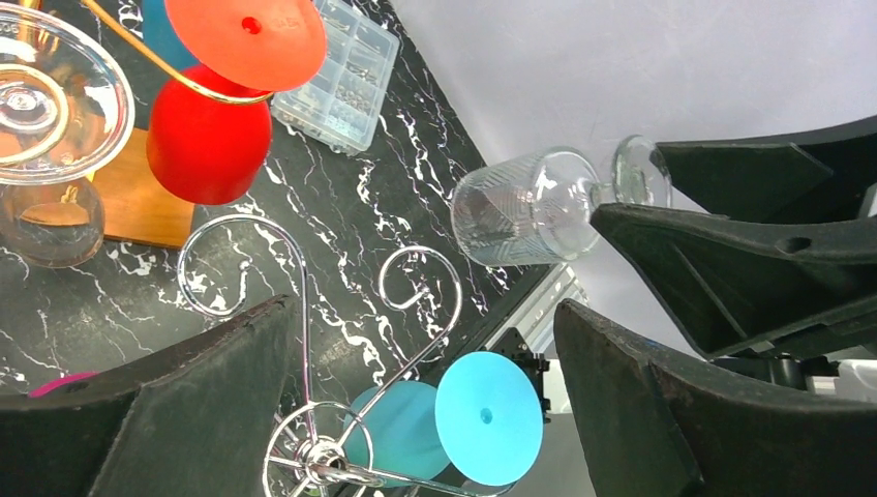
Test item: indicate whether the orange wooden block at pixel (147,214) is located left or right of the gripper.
Left
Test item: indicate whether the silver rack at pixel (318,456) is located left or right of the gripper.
Left
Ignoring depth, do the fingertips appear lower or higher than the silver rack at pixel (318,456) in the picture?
Higher
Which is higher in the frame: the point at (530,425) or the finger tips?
The finger tips
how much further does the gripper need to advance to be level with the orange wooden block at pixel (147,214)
24.3 centimeters
